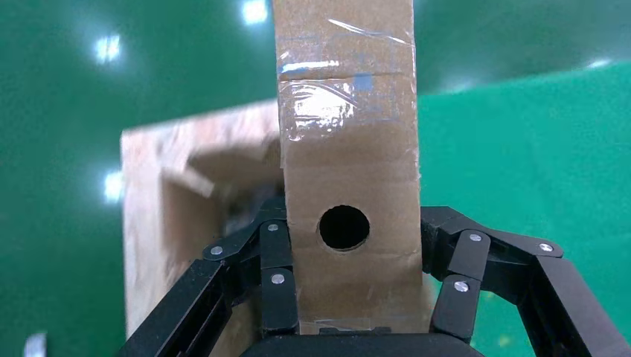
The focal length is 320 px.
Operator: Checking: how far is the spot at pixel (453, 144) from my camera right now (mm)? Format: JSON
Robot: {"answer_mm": 603}
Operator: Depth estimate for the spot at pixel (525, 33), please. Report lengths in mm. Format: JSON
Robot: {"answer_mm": 642}
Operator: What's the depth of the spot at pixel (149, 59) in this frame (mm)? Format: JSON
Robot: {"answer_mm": 642}
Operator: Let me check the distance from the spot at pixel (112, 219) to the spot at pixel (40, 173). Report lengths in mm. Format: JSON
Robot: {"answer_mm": 170}
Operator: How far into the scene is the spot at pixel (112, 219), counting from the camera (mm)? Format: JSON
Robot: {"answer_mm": 587}
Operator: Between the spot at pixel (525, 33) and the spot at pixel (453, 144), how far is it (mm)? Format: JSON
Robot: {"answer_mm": 284}
